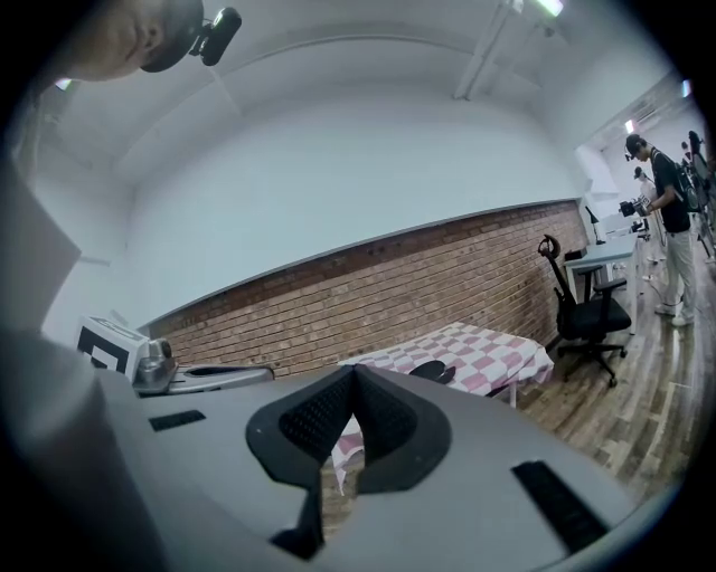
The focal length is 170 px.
The z-distance from the camera to the case located at (430, 370) is 58 centimetres.
Relative to the camera, the counter located at (503, 353) sits at a depth of 50 centimetres.
From where the picture was taken, the spot at pixel (441, 212) is about 96 centimetres away.
The distance between the camera and the spot at pixel (220, 318) comes out to 102 centimetres.
Straight-line distance, the case located at (430, 370) to the spot at pixel (355, 150): 133 centimetres.
The spot at pixel (355, 150) appears at a camera distance of 98 centimetres.
